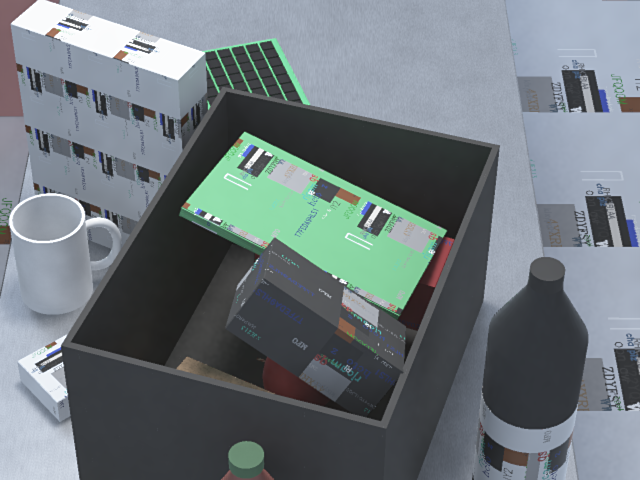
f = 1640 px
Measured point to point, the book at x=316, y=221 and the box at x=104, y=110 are 0.28 m apart.
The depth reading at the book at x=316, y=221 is 1.61 m.
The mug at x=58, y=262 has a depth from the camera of 1.74 m.
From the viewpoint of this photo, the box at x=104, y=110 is 1.73 m away.
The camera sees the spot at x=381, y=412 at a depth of 1.68 m.
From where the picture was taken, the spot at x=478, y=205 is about 1.61 m away.
